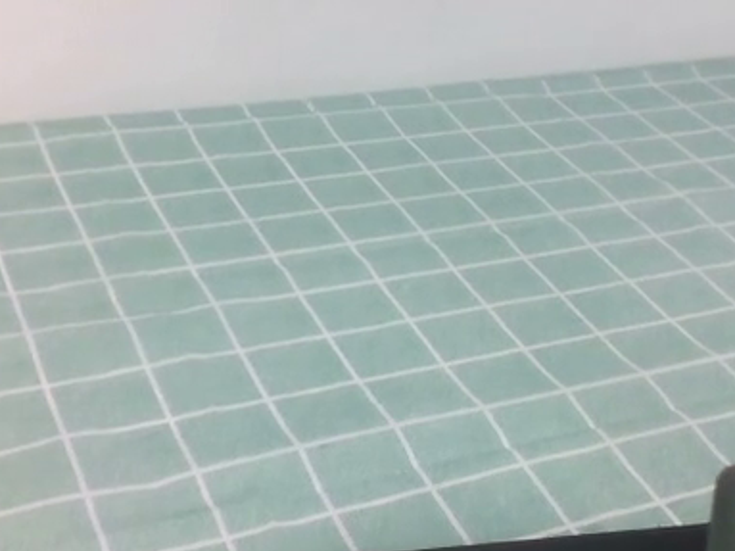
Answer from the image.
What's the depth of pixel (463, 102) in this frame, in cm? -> 88.4 centimeters
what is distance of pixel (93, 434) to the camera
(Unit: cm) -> 52.3 centimeters
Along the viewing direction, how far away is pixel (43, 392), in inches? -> 21.4 inches
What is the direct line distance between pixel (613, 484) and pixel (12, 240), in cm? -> 35.3 centimeters
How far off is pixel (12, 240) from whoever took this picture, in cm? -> 65.1 centimeters
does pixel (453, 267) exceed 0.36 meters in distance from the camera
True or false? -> true
